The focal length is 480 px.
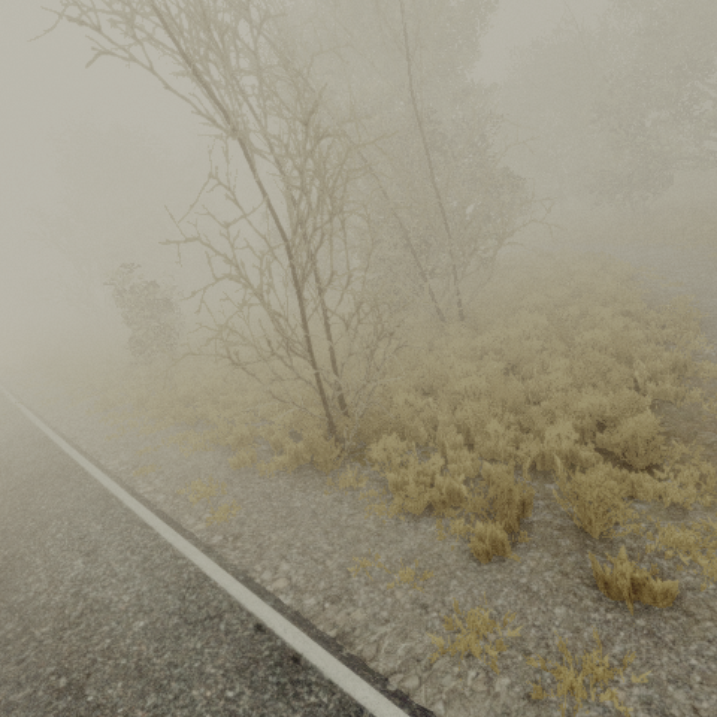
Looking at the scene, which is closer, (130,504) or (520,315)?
(130,504)

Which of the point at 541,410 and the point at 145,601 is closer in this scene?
the point at 145,601

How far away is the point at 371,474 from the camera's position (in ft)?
24.3

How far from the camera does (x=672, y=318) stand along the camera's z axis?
35.6ft

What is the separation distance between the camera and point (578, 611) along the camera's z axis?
451 cm

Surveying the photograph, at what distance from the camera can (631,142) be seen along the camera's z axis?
71.1ft

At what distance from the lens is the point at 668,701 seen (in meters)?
3.69

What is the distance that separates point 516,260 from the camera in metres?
20.6

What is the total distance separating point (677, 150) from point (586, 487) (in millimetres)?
23759

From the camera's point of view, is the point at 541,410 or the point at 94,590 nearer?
the point at 94,590

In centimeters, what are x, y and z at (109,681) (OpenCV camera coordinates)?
(-229, 295, 446)

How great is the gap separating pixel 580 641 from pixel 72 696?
4481 millimetres

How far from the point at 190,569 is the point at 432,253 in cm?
1581

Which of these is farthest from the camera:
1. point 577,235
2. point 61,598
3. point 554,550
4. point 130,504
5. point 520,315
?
point 577,235

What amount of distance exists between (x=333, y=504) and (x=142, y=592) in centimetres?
258

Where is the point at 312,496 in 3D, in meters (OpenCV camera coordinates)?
(-0.69, 2.01, 7.14)

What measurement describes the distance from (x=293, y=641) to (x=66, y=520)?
4950mm

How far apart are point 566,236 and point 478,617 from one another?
84.4 ft

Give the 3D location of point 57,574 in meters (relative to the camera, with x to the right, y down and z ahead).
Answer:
(-3.90, 2.77, 6.18)

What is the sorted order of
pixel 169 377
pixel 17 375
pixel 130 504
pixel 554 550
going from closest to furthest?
1. pixel 554 550
2. pixel 130 504
3. pixel 169 377
4. pixel 17 375

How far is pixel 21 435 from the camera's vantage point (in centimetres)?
1230

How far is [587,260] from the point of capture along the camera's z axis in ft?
56.5

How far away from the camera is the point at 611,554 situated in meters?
5.05
